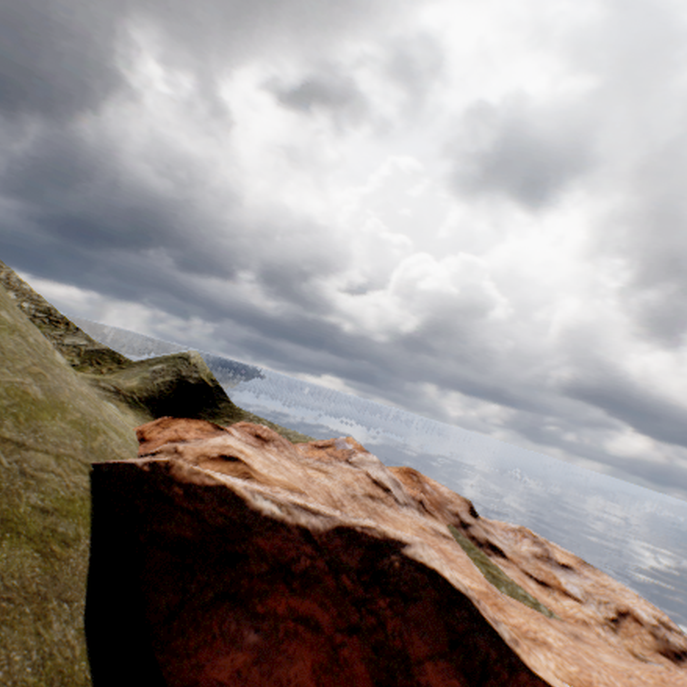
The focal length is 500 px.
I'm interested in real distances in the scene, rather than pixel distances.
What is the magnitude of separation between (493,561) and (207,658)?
2166 cm

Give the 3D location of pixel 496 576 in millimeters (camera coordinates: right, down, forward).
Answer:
(8065, 12554, 27528)

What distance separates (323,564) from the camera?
44.6ft

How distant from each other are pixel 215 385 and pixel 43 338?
729 inches

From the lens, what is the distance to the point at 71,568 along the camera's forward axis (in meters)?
11.8

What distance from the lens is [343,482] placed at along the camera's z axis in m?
22.0

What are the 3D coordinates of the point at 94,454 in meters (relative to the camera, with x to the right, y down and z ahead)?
(-7.82, 3.52, 15.10)

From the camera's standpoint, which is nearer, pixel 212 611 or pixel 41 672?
pixel 41 672

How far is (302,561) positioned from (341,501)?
7.06 m

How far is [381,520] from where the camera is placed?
836 inches

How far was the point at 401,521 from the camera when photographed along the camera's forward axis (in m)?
22.8

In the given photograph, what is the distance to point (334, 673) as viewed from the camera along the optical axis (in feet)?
40.4

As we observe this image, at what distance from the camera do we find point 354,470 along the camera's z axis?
24.1 m

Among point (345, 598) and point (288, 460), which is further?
point (288, 460)

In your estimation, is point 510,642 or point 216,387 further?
point 216,387

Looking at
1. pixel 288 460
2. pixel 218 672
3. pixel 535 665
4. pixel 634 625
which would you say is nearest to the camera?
pixel 218 672

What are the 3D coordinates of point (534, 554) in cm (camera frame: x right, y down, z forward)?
(1215, 1374, 3341)

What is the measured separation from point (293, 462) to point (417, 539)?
8641 mm

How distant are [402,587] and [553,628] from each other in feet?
49.0

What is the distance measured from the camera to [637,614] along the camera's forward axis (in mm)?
32247

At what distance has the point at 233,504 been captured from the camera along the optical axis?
14070 mm

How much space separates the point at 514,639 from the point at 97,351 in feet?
120

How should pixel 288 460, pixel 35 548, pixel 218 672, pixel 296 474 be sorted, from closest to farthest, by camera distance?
pixel 35 548 → pixel 218 672 → pixel 296 474 → pixel 288 460
